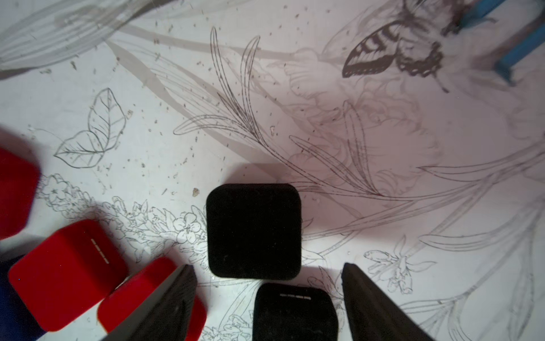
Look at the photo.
Looking at this photo, what's the depth of the inner black box at (x=294, y=313)?
=> 12 centimeters.
What depth would a depth sensor at the camera report for the outer black box at (x=253, y=230)?
=> 12 centimeters.
How far from the outer black box at (x=253, y=230) is the spot at pixel (x=273, y=77)?
=> 9 centimeters.
Determine the distance from the spot at pixel (x=437, y=84) to the inner black box at (x=294, y=313).
=> 16 centimeters.
